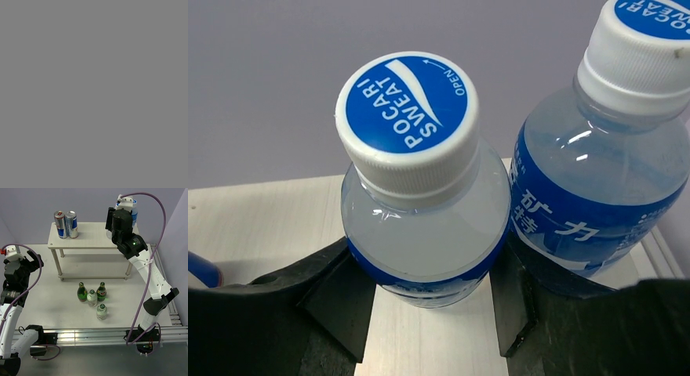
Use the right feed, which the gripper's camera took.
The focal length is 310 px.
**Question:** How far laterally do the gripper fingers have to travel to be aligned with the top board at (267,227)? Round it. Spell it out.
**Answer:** left: six inches

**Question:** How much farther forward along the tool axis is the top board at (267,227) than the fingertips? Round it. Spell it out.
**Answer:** three inches

